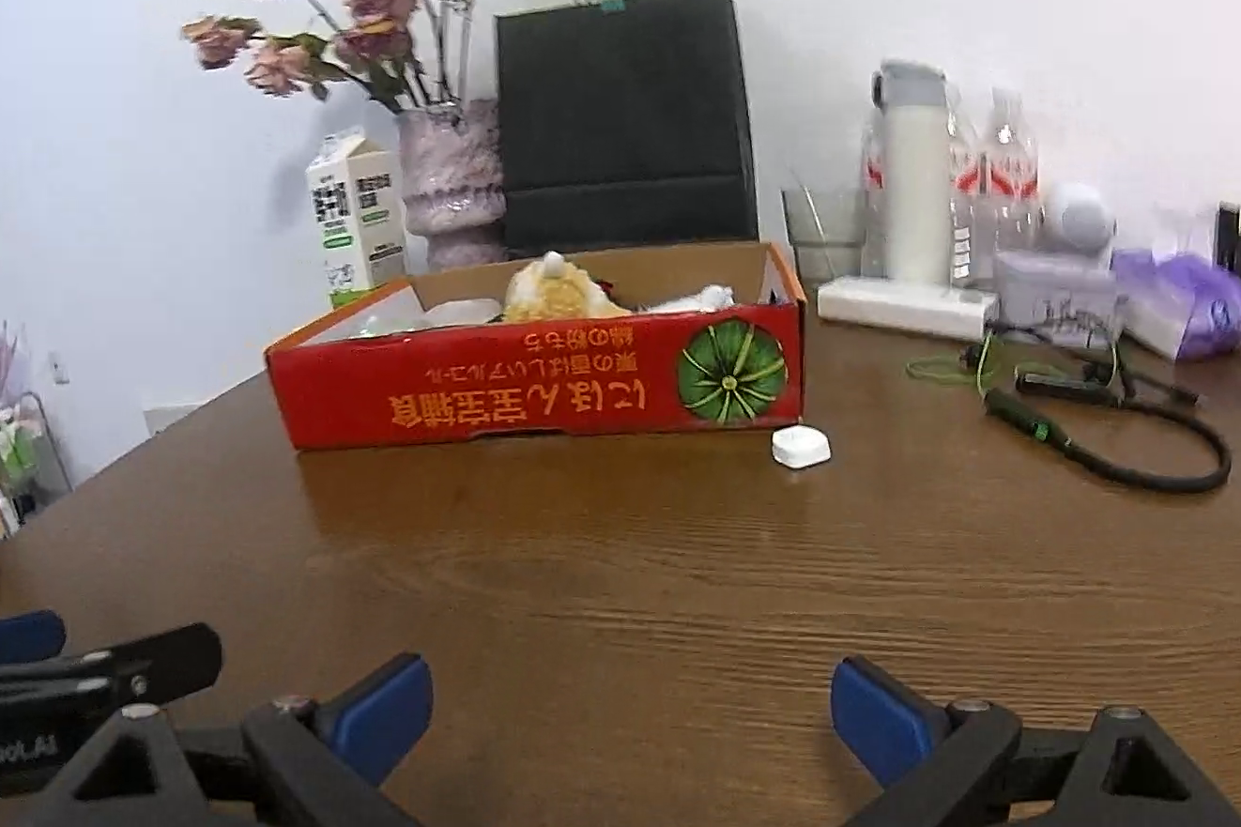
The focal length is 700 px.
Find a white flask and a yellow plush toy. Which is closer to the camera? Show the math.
White flask: pixel (915, 180), depth ≈ 52.7 cm
Yellow plush toy: pixel (554, 293), depth ≈ 35.7 cm
Comparison: 35.7 < 52.7
Closer to the camera: yellow plush toy
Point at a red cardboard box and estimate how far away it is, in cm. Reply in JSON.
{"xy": [540, 391], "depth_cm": 37.7}
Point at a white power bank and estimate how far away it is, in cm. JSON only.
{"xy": [906, 304], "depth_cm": 51.3}
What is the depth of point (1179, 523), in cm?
25.3
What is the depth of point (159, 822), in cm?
5.3
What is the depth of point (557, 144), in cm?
63.4
